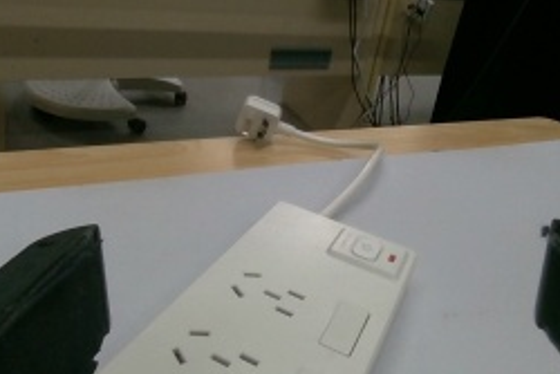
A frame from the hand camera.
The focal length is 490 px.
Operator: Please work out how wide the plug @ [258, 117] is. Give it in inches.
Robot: 1.4 inches
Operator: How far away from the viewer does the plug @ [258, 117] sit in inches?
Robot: 17.1 inches
